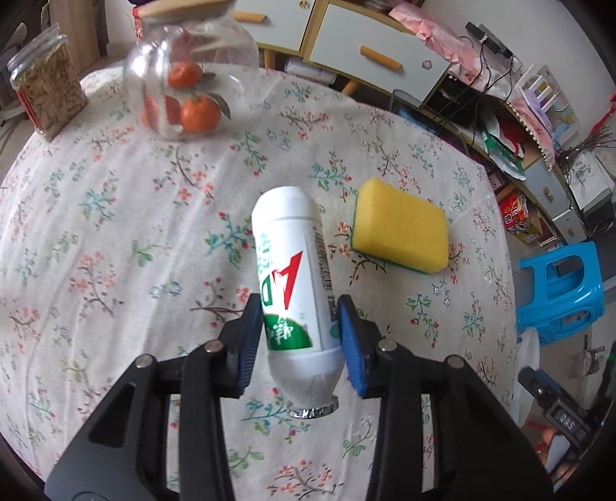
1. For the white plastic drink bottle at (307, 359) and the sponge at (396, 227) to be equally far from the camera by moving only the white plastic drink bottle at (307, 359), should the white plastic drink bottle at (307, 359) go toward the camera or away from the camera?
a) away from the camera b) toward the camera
a
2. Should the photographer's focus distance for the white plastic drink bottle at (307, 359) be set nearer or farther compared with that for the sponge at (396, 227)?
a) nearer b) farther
a
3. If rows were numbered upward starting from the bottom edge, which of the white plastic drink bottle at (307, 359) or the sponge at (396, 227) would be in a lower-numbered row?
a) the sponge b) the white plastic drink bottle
b
